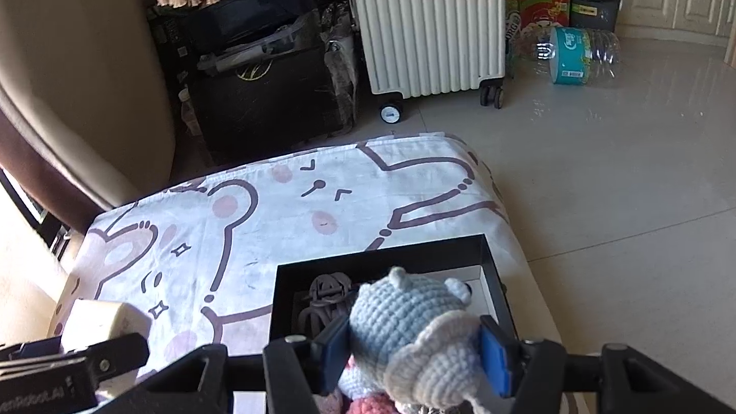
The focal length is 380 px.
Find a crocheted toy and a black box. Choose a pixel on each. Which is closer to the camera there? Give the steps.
Crocheted toy: at (413, 335), depth ≈ 11.7 cm
Black box: at (464, 258), depth ≈ 37.0 cm
Compare the depths: 11.7 < 37.0
Closer: crocheted toy
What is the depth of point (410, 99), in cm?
99.8
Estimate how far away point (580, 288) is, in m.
0.572
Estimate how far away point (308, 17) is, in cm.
80.4
